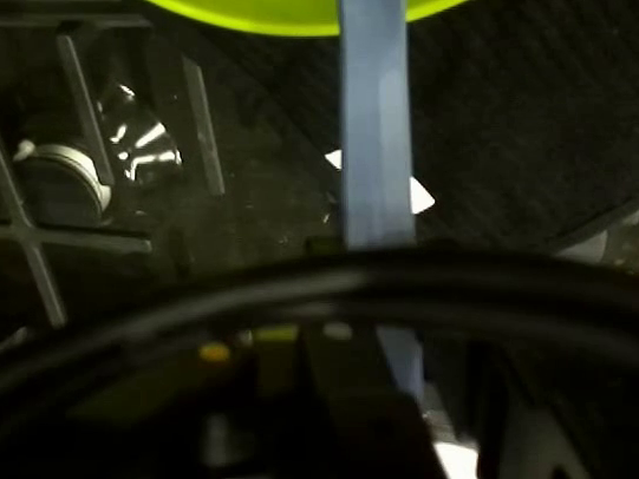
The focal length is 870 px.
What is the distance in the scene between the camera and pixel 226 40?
336 millimetres

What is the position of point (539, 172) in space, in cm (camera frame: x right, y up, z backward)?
(8.4, 2.6, -34.3)

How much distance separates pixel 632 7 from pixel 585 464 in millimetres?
221

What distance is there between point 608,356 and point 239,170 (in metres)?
0.385

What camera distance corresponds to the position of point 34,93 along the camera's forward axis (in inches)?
17.78

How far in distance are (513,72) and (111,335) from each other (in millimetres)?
238

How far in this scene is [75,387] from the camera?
107 mm

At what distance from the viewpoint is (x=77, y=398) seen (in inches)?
4.19

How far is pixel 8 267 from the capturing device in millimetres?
535

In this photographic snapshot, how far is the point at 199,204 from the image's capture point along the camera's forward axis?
1.649 feet

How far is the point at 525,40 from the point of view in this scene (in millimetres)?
308

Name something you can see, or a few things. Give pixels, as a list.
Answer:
- fork (375, 67)

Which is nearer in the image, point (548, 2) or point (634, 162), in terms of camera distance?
point (548, 2)

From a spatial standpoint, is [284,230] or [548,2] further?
[284,230]

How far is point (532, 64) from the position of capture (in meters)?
0.312

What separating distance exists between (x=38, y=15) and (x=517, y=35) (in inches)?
7.70

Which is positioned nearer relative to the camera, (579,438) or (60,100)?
(579,438)

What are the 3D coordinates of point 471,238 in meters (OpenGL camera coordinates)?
(0.063, 0.001, -0.374)
